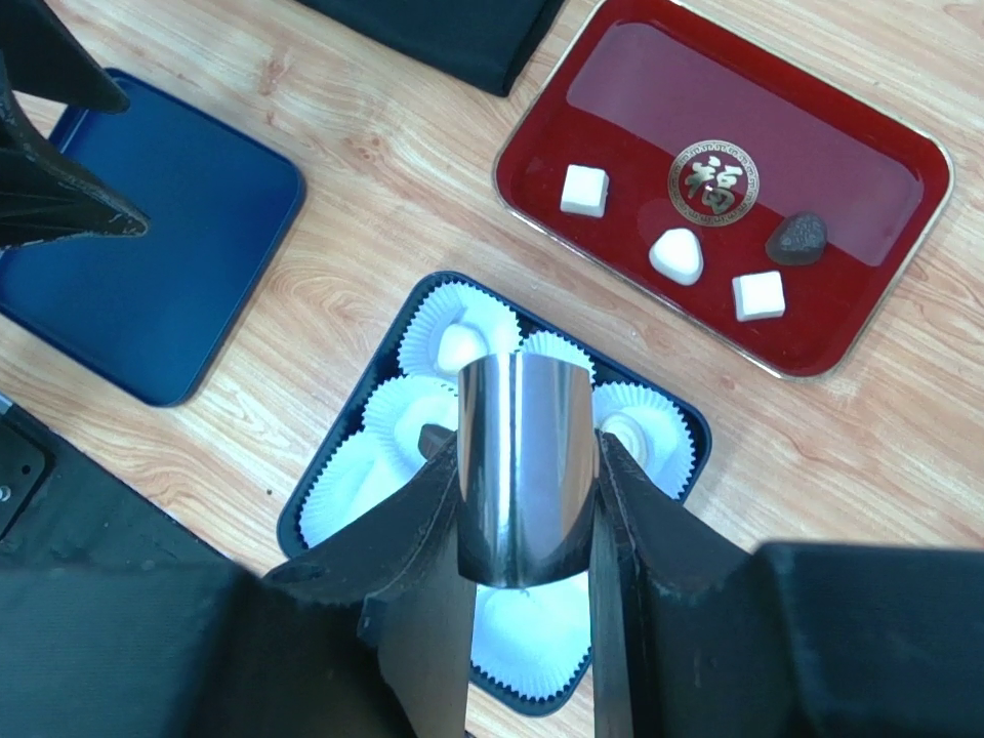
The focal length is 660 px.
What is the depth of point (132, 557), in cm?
42.6
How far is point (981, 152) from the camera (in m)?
0.396
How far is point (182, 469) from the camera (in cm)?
43.0
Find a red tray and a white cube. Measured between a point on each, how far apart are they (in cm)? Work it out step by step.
Red tray: pixel (667, 95), depth ≈ 41.7 cm
White cube: pixel (759, 288), depth ≈ 38.6 cm
Gap in the image plane ≈ 13.4 cm
Depth gap = 41.7 - 38.6 = 3.1 cm
Straight-line distance = √(gap in the image plane² + depth gap²) = √(13.4² + 3.1²) = 13.8 cm
